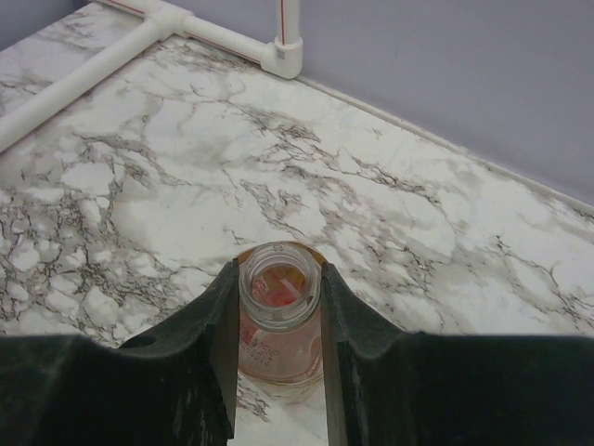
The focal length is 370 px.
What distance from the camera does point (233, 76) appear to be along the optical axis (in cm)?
46.0

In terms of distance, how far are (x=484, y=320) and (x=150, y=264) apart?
0.294 metres

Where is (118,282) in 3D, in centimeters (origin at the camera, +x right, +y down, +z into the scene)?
(-15.9, 5.0, 31.6)

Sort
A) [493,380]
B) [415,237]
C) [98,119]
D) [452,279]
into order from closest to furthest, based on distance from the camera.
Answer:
1. [493,380]
2. [452,279]
3. [415,237]
4. [98,119]

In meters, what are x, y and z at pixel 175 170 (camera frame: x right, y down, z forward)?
(-0.130, -0.058, 0.381)

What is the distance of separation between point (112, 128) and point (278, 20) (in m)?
0.223

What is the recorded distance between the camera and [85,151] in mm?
392

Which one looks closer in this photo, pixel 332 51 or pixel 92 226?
pixel 92 226

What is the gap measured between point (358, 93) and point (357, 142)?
0.248ft

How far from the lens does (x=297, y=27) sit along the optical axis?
1.324 ft

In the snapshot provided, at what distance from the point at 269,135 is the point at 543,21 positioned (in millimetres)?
267

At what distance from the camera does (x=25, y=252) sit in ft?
1.081

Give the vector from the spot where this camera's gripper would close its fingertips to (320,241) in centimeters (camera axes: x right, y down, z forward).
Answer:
(2.5, -0.5, 19.2)

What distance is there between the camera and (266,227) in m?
0.348

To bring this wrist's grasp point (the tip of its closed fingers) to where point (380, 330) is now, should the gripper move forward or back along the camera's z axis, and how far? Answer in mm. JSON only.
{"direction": "back", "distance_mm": 69}

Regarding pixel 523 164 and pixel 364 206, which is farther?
pixel 523 164

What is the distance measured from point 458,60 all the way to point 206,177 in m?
0.275

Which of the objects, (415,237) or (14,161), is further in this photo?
(14,161)

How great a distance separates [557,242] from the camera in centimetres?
34.6

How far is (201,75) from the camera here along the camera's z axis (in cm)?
46.0

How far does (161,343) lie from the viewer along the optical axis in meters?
0.074

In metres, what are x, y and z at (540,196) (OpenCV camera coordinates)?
(0.250, -0.030, 0.374)

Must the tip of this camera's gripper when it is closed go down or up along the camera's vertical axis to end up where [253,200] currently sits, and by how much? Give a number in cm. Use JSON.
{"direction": "up", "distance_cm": 4.5}

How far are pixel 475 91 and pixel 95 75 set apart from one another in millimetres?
430

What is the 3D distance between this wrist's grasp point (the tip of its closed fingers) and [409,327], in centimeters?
19.2

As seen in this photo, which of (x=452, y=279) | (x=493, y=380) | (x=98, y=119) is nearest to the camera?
(x=493, y=380)

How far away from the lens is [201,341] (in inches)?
3.31
